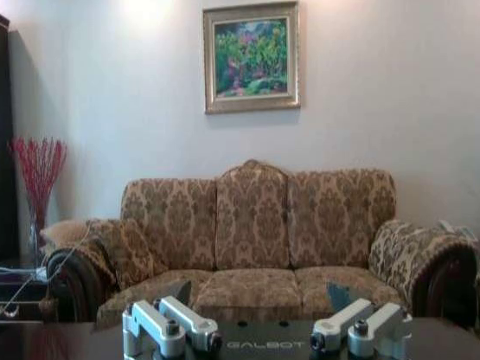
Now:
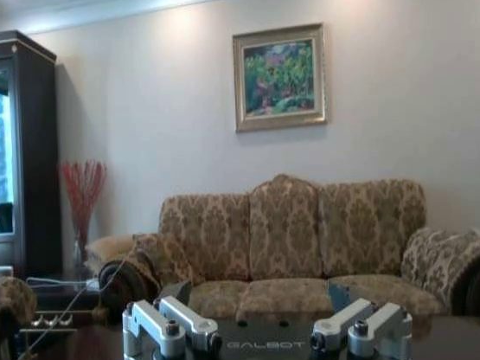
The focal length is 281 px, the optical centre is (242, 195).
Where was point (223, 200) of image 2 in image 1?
[189, 185]
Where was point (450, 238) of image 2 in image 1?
[415, 232]
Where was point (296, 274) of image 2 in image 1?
[262, 265]
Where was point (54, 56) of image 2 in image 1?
[7, 21]
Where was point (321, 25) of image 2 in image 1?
[296, 3]
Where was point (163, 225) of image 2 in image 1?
[124, 210]
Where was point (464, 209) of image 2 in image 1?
[433, 201]
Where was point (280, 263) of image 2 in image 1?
[246, 253]
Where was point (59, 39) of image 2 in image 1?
[11, 2]
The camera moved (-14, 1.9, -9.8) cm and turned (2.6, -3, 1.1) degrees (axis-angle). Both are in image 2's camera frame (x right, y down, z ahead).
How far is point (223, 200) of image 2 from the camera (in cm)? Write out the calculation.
In image 1: (189, 185)
Lens distortion: small
With the camera's turn undone = (189, 185) rotated by (-2.6, 3, -1.1) degrees = (204, 199)
Disparity in x = 204 - 223 = -19 px
Pixels from centre = 204 - 242 = -38 px
Depth = (focal length · move right - pixels from centre · move ahead) / disparity = (281 · (-14) - (-38) · (-9.8)) / (-19) = (-3934 - 372.4) / (-19) = -4306.4 / (-19) = 226.7 cm
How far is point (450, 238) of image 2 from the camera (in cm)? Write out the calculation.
In image 1: (415, 232)
Lens distortion: small, but non-square pixels can throw off triangulation
Depth by eye ≈ 156.2 cm
